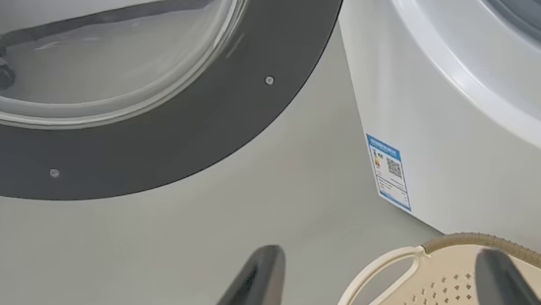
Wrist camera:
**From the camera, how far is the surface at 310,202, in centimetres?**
About 72.7 cm from the camera.

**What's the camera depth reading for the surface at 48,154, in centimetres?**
42.0 cm.

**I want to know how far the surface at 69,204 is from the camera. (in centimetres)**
Its depth is about 92.5 cm.

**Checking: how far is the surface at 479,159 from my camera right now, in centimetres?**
Its depth is about 43.7 cm.

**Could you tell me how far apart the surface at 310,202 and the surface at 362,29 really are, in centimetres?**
Straight line: 31.1 cm.

